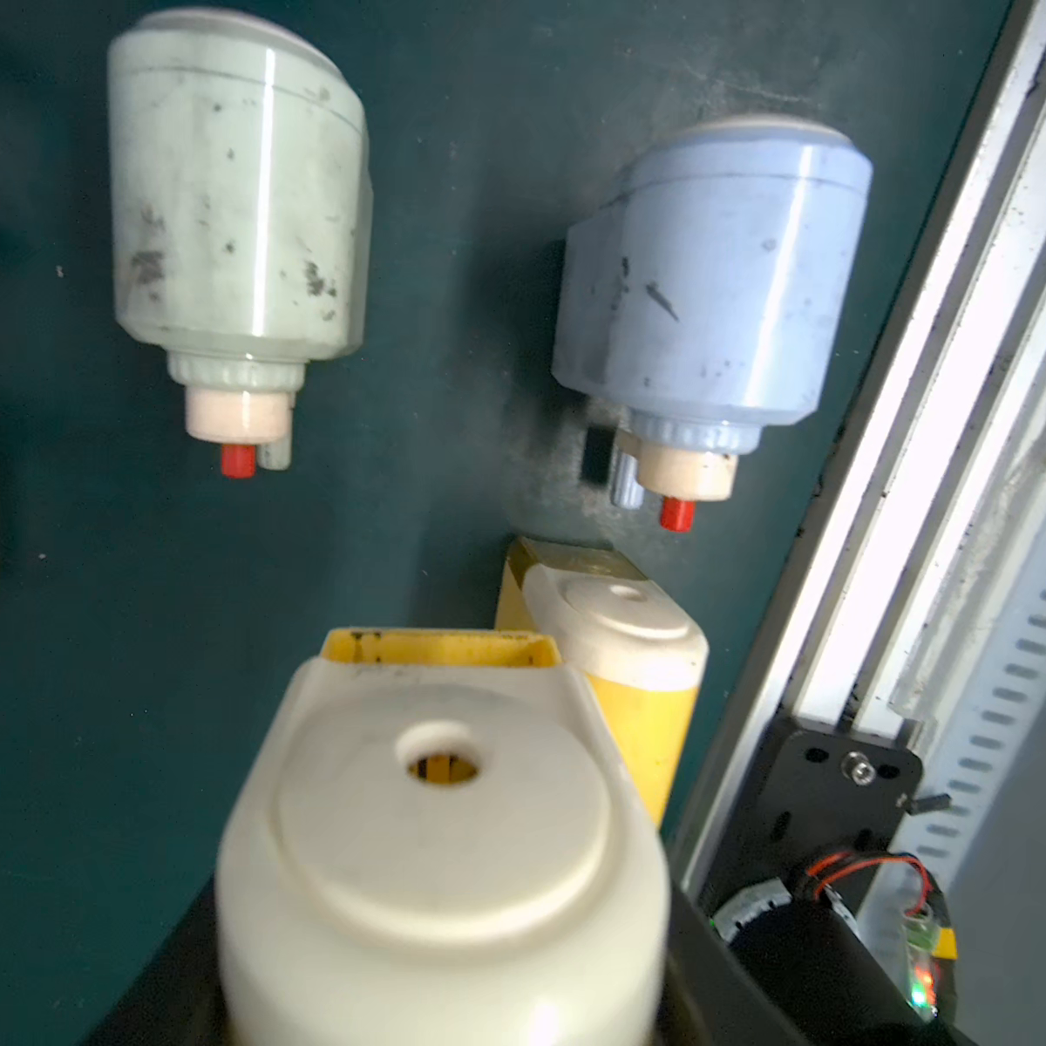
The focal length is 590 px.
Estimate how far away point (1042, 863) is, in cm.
27.8
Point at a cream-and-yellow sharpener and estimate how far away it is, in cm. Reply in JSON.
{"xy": [438, 815], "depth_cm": 6.3}
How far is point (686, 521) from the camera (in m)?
0.167
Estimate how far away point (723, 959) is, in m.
0.061
